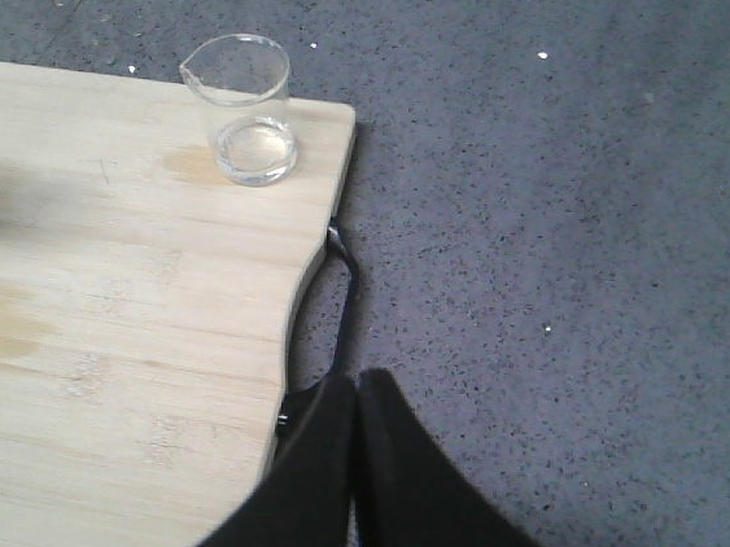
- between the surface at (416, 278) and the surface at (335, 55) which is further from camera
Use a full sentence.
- As for the surface at (416, 278) and the surface at (335, 55), the farther away is the surface at (335, 55).
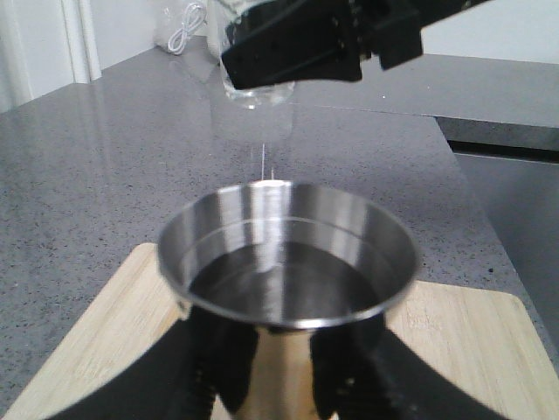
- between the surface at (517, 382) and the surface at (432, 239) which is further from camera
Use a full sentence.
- As for the surface at (517, 382) and the surface at (432, 239), the farther away is the surface at (432, 239).
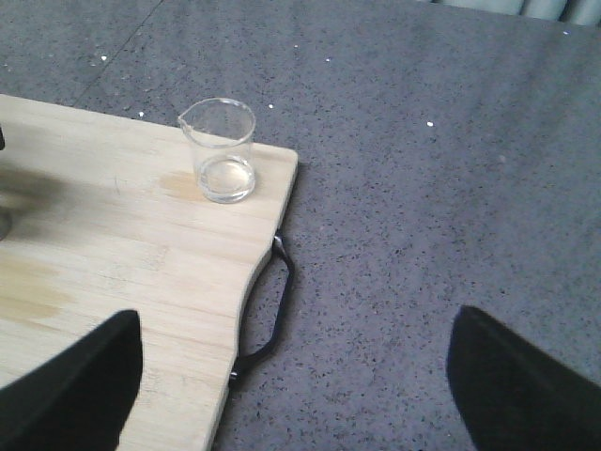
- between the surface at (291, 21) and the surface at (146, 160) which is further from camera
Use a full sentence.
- As for the surface at (291, 21) and the surface at (146, 160), the farther away is the surface at (291, 21).
